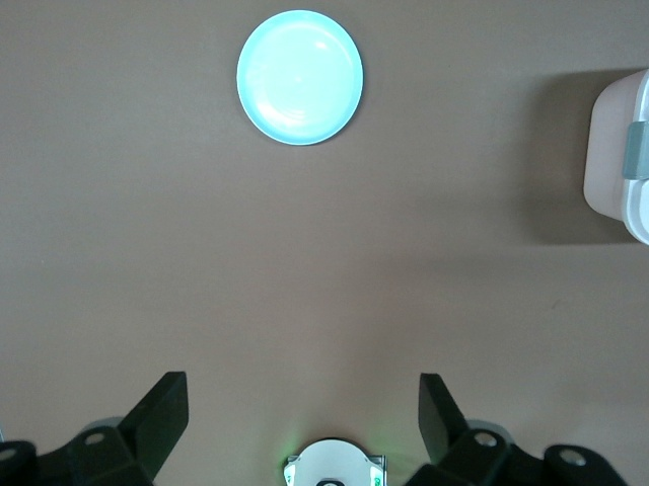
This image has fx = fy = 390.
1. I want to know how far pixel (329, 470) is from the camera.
Approx. 0.690 metres
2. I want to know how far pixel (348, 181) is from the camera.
Approx. 0.620 metres
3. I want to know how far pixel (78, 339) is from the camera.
Approx. 0.714 metres
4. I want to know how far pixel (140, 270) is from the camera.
Approx. 0.674 metres
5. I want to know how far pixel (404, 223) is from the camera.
Approx. 0.632 metres
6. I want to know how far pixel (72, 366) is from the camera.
Approx. 0.727 metres
